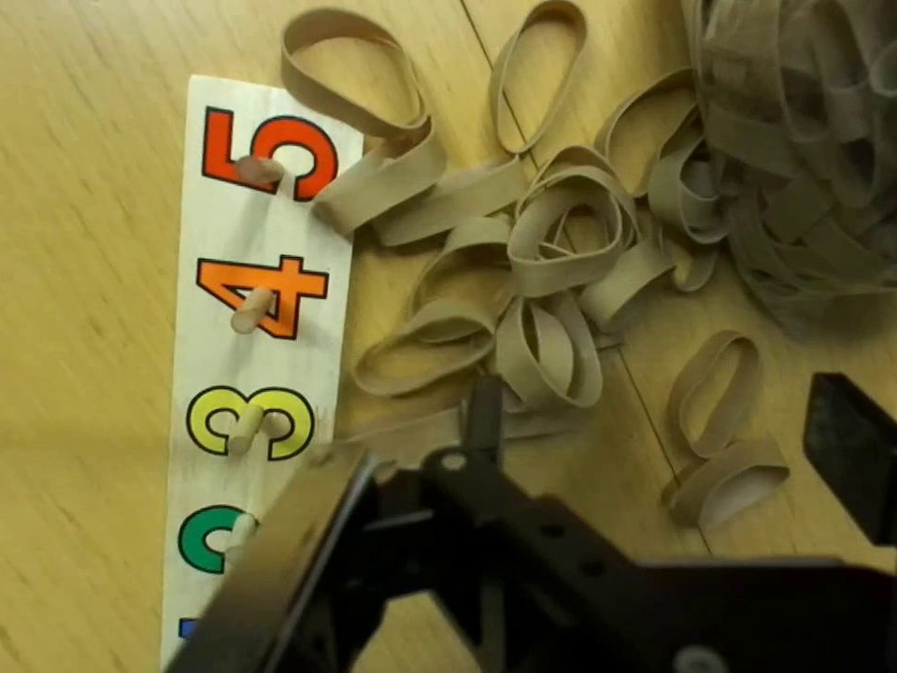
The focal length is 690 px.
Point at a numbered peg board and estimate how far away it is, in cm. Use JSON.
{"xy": [257, 244], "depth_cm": 22.4}
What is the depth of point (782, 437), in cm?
29.9
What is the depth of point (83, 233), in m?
0.222
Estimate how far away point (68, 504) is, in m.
0.241
